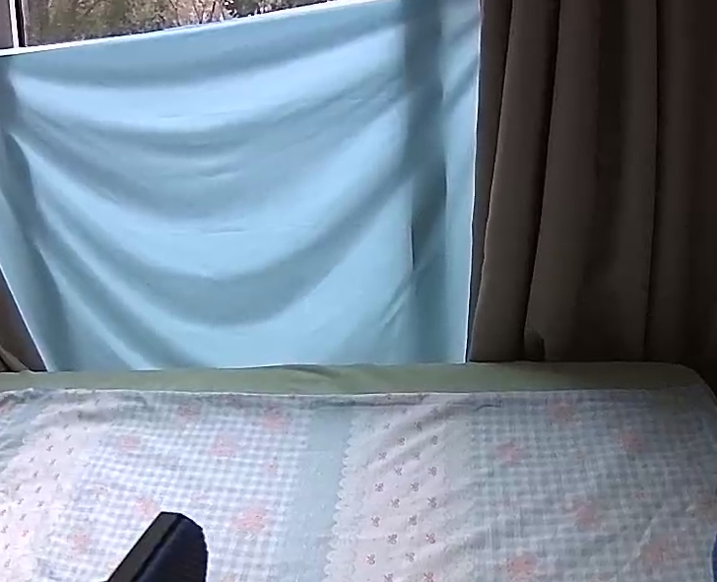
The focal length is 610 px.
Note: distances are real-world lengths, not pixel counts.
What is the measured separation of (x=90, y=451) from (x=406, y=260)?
691 millimetres

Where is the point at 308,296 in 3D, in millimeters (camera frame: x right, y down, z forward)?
(-103, 12, 1253)

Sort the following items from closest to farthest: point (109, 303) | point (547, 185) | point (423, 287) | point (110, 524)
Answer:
point (110, 524) → point (547, 185) → point (423, 287) → point (109, 303)

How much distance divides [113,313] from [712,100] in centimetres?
128.2

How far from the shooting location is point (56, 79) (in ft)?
3.651

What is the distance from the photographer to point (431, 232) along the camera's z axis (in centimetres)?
116.5

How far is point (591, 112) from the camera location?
0.816 m

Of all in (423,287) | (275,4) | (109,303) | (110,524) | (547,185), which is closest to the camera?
(110,524)

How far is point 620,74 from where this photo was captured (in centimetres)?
79.4

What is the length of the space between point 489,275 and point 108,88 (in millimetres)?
840

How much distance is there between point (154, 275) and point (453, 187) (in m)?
0.663

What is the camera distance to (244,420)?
0.939 meters

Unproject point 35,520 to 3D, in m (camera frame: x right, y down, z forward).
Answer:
(-0.502, 0.325, 0.775)

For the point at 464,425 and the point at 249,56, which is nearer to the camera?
the point at 464,425

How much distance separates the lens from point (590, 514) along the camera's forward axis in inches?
26.80

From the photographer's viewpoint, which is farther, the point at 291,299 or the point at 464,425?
the point at 291,299

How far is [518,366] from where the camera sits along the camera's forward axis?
99.4 centimetres

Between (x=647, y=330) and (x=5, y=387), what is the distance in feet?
4.162

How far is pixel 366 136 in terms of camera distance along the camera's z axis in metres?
1.095

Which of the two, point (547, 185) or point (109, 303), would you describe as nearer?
point (547, 185)

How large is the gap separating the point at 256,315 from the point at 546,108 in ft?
2.420

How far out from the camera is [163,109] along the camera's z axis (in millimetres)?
1119

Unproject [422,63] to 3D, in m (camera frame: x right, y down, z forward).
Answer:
(0.102, -0.407, 1.024)
